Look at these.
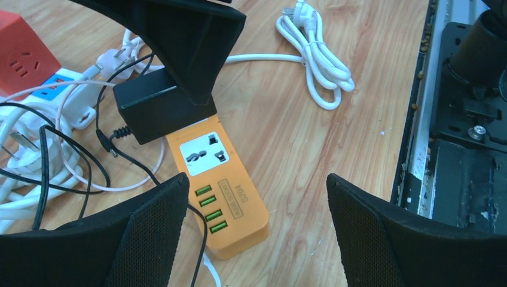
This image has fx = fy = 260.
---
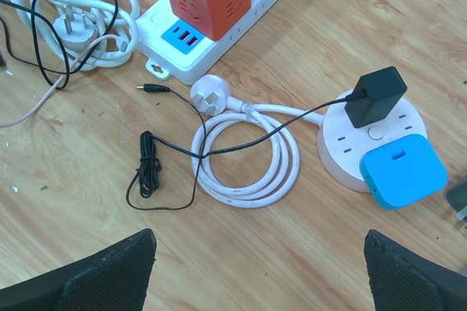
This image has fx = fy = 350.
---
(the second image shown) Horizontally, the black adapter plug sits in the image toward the right.
